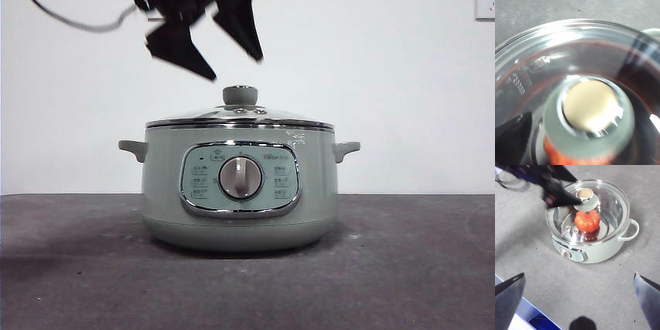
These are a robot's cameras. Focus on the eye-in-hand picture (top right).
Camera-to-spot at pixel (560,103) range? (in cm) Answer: 16.4 cm
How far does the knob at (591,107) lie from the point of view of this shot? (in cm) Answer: 16.1 cm
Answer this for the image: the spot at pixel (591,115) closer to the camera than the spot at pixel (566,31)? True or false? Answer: True
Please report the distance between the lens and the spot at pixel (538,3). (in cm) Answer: 44.7 cm
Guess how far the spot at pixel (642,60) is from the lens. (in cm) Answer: 25.5 cm
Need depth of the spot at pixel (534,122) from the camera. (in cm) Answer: 29.0 cm
